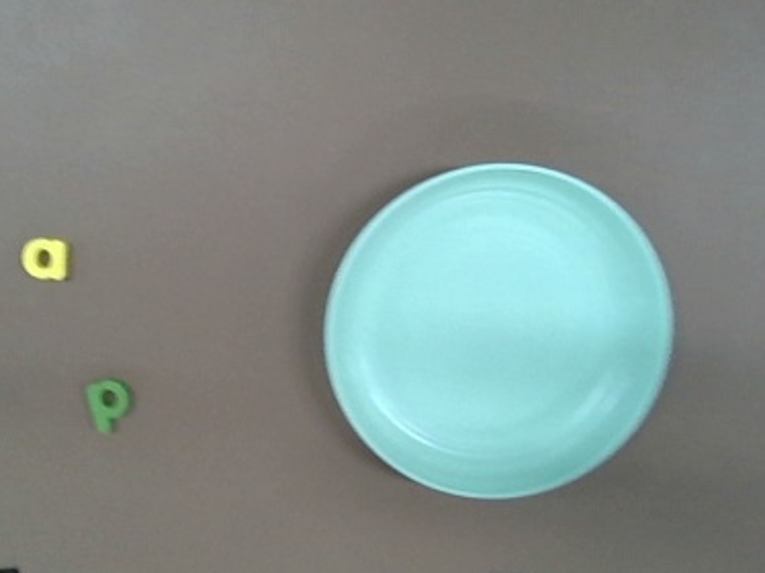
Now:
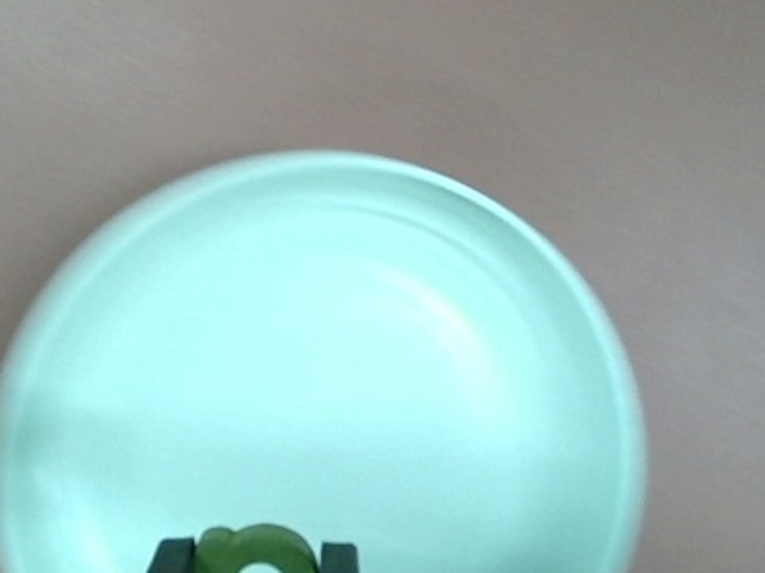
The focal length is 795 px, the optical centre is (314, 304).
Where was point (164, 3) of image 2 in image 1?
[344, 115]
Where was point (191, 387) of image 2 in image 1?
[417, 309]
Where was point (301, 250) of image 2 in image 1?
[454, 222]
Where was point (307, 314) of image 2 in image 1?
[466, 254]
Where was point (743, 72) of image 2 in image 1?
[681, 38]
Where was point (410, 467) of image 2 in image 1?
[545, 318]
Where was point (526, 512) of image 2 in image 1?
[617, 325]
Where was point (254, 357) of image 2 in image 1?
[445, 284]
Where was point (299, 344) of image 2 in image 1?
[467, 271]
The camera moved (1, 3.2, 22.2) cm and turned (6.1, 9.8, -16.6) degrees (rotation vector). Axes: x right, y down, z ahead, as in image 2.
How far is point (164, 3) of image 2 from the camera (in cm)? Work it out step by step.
Same point in image 1: (344, 115)
Lens distortion: small
Corrected for the turn = (344, 115) rotated by (-6.1, -9.8, 16.6) degrees = (250, 198)
Disparity in y = 198 − 3 = 195 px
Pixels from centre = 198 − 304 = -106 px
Depth = (focal length × move down − pixels from centre × move ahead) / disparity = (795 × 3.2 − (-106) × 22.2) / 195 = (2544 − (-2353.2)) / 195 = 4897.2 / 195 = 25.1 cm
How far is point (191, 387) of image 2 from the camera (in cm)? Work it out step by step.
Same point in image 1: (417, 309)
Lens distortion: small
Corrected for the turn = (417, 309) rotated by (-6.1, -9.8, 16.6) degrees = (264, 402)
Disparity in x = 264 − 191 = 73 px
Pixels from centre = 264 − 314 = -50 px
Depth = (focal length × move right − pixels from centre × move ahead) / disparity = (795 × 1 − (-50) × 22.2) / 73 = (795 − (-1110)) / 73 = 1905 / 73 = 26.1 cm
